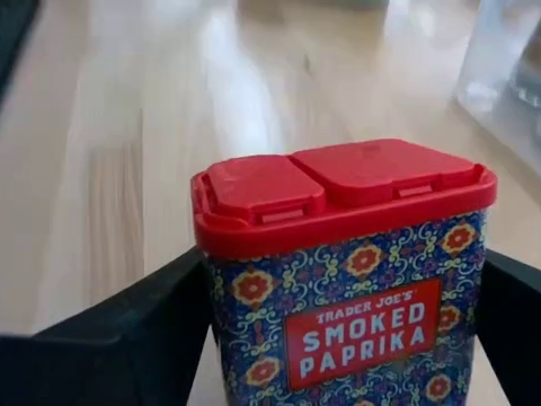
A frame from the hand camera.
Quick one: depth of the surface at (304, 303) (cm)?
The depth is 7.6 centimeters.
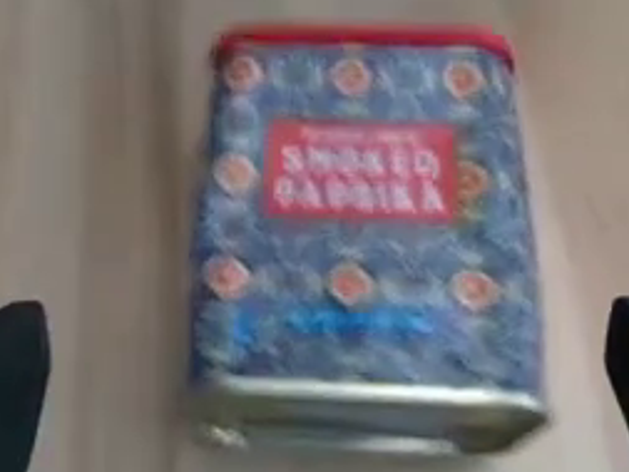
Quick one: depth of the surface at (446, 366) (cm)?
The depth is 13.7 centimeters.
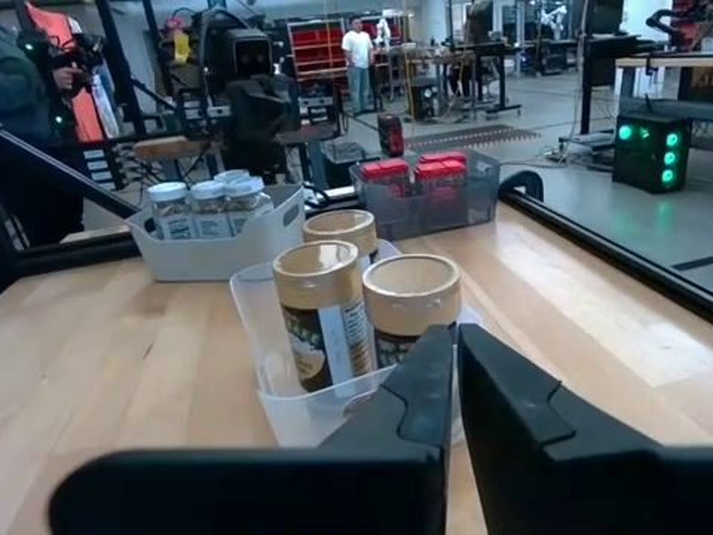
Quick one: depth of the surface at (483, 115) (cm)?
The depth is 551.0 centimeters.
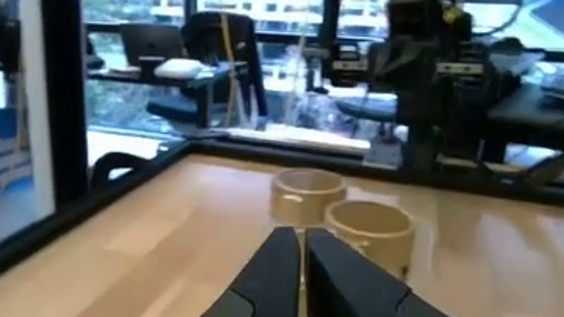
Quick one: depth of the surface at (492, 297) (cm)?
The depth is 46.9 centimeters.
